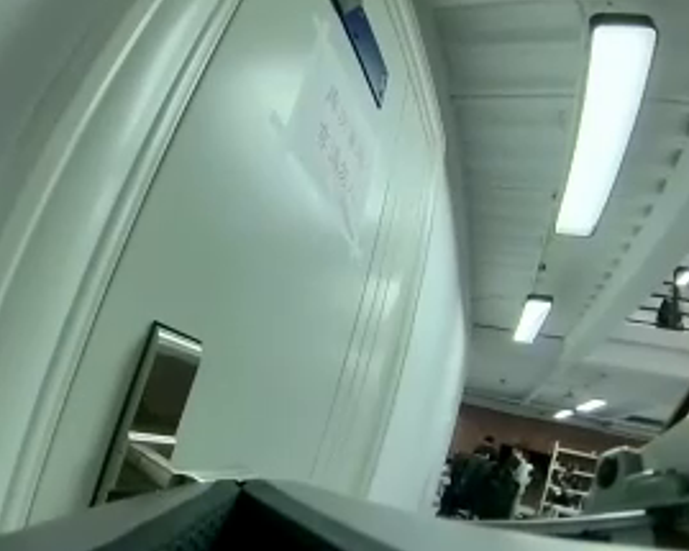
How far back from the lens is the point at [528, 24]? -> about 1.236 m
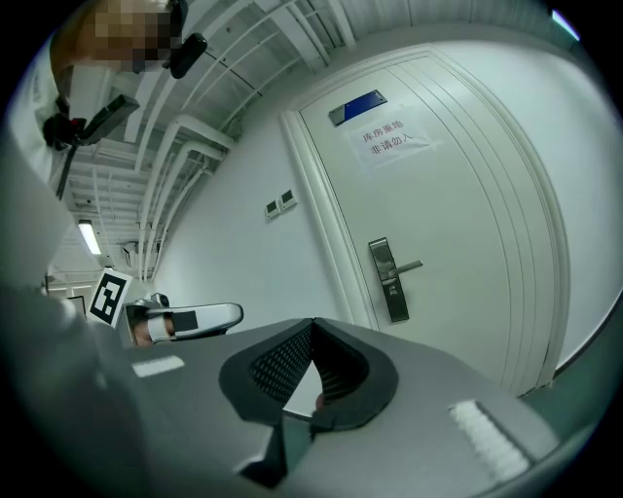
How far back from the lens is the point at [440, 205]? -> about 0.413 m
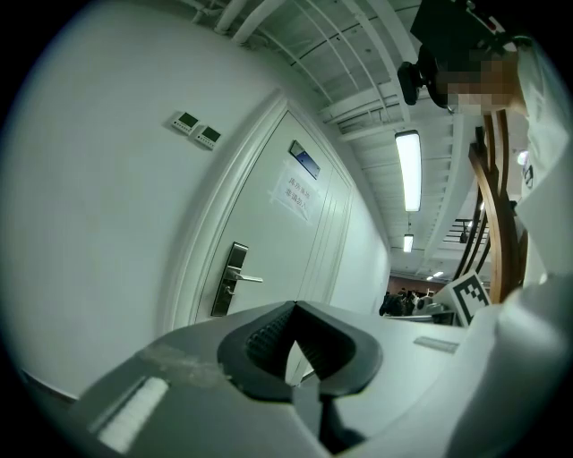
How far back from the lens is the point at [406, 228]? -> about 2.115 m
